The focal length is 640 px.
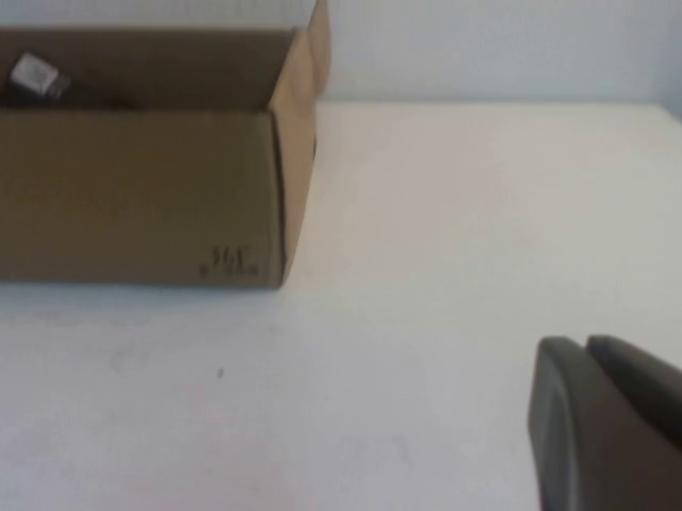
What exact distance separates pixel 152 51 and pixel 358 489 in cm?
40.5

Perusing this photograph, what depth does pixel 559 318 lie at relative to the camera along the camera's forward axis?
0.400m

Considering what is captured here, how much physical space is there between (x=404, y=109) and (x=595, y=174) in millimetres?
240

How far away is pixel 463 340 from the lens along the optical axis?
15.03 inches

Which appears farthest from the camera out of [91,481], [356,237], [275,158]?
[356,237]

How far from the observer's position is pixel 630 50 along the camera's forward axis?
0.722 metres

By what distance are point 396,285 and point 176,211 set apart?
5.99 inches

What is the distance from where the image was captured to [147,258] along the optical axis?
40.6 cm

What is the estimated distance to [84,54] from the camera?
0.542m

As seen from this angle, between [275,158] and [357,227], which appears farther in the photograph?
[357,227]

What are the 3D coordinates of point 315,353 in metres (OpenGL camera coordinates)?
(-0.009, -0.053, -0.369)

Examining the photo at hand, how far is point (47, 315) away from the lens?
0.399 meters

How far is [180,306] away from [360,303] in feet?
0.377

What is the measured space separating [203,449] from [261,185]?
15.0 cm

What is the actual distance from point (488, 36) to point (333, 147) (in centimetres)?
23.3

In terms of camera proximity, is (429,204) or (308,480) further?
(429,204)

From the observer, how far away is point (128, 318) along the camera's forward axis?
39.6cm

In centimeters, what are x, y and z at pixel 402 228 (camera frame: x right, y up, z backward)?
(5.5, 2.7, -49.8)

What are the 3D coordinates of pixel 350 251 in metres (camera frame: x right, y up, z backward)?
(0.013, 0.008, -0.468)

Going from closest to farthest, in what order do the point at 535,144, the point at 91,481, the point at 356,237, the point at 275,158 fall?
1. the point at 91,481
2. the point at 275,158
3. the point at 356,237
4. the point at 535,144

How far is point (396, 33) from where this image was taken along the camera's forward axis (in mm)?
718

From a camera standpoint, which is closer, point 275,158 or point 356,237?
point 275,158

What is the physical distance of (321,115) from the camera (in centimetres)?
72.1
